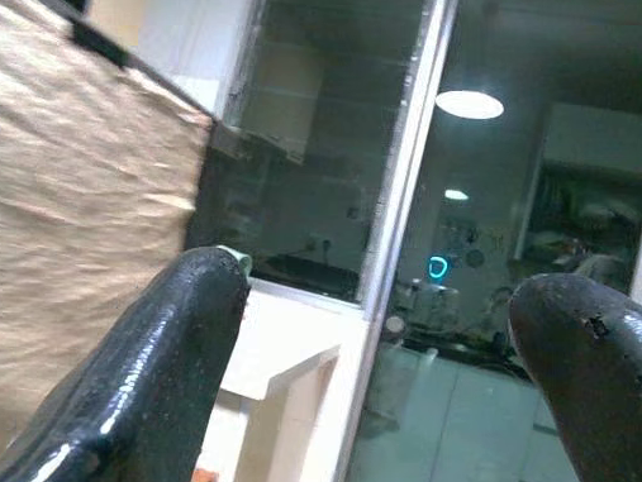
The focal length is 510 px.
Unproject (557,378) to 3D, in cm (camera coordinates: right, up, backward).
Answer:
(3.9, -2.3, -8.2)

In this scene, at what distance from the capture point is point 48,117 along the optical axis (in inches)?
12.83

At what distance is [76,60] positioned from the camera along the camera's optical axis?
0.34m

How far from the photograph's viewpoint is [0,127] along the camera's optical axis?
0.30m

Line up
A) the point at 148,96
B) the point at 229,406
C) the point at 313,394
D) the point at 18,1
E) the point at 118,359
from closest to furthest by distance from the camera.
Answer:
the point at 118,359 → the point at 18,1 → the point at 148,96 → the point at 229,406 → the point at 313,394

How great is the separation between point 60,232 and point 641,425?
0.36 metres

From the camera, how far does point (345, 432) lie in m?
1.16

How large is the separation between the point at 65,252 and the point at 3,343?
0.226 ft

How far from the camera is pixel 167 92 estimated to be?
0.44 m

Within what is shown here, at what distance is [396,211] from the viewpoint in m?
1.22

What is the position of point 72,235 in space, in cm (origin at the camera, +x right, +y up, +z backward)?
(-17.3, 0.4, -36.6)

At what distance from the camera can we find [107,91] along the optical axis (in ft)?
1.21

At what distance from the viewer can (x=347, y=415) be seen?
1158 millimetres

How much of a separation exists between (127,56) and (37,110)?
0.303 ft

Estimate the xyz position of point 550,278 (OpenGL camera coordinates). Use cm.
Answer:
(4.2, -0.7, -9.3)

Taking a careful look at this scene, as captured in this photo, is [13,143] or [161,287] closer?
[161,287]

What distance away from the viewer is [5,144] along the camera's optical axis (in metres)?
0.30

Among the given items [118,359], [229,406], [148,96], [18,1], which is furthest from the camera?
[229,406]

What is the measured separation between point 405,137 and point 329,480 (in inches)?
31.74

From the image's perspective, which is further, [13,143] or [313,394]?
[313,394]

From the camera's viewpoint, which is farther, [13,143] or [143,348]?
[13,143]

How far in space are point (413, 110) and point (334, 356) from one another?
60.4 centimetres

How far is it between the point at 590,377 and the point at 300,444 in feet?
3.47
